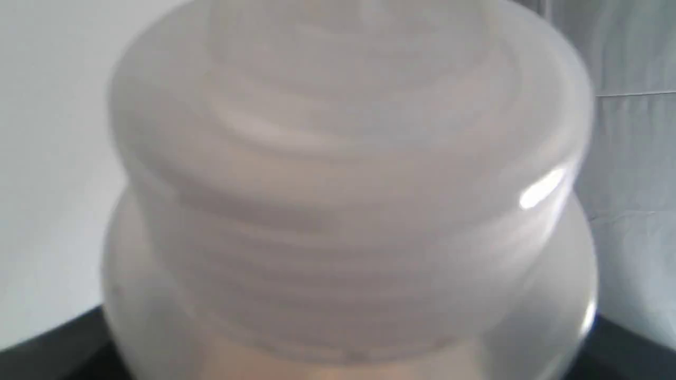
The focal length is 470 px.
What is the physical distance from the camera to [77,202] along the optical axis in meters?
0.269

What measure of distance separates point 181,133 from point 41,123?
7.4 centimetres

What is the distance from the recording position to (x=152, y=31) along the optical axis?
12.03 inches

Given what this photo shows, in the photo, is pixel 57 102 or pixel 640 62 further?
pixel 640 62

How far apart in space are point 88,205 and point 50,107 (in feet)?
0.191

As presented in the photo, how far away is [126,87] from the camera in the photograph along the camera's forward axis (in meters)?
0.291

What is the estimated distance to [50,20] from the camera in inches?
9.87

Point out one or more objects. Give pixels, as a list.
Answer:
- squeeze bottle (348,200)

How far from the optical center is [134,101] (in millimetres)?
294

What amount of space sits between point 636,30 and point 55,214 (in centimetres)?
81.3

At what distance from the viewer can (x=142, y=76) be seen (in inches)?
11.72

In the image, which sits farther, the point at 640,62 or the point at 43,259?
the point at 640,62

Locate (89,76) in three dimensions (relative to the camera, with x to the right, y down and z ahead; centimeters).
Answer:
(-14.2, -5.8, 27.1)

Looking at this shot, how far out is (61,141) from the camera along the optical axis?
25.9cm

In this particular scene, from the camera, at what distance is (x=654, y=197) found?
0.840 m

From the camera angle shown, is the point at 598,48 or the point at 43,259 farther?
the point at 598,48

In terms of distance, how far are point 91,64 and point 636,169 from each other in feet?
2.840

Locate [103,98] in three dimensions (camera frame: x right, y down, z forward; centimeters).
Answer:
(-13.8, -4.7, 28.0)
